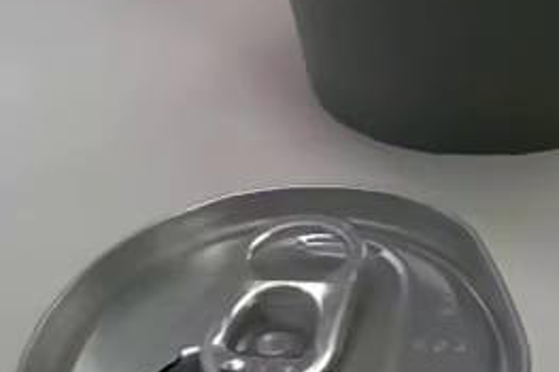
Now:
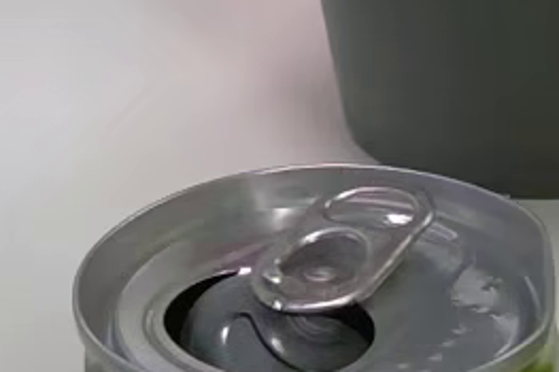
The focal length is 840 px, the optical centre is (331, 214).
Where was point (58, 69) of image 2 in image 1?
[27, 60]
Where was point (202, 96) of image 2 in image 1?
[172, 78]
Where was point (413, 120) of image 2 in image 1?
[380, 86]
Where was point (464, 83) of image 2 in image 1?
[427, 47]
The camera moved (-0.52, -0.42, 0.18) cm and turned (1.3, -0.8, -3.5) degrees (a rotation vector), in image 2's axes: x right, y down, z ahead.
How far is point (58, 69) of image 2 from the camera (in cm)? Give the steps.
Same point in image 1: (27, 60)
Lens distortion: small
Corrected for the turn = (27, 60) rotated by (-1.3, 0.8, 3.5) degrees = (51, 63)
Shift in x = 51 − 58 = -7 px, too small to triangulate
Depth by eye ≈ 44.2 cm
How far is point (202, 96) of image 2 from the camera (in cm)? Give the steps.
Same point in image 1: (172, 78)
Lens distortion: small
Corrected for the turn = (172, 78) rotated by (-1.3, 0.8, 3.5) degrees = (193, 89)
Shift in x = 193 − 202 = -9 px, too small to triangulate
Depth by eye ≈ 40.2 cm
